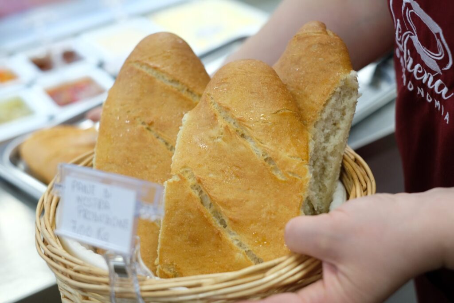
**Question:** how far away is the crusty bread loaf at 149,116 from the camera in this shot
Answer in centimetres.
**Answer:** 77.6

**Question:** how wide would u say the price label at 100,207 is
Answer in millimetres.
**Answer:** 69

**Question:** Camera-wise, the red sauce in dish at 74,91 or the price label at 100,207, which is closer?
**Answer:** price label

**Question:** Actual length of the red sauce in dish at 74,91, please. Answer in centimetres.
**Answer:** 9.8

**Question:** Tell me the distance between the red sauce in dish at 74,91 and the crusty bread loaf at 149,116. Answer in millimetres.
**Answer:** 649

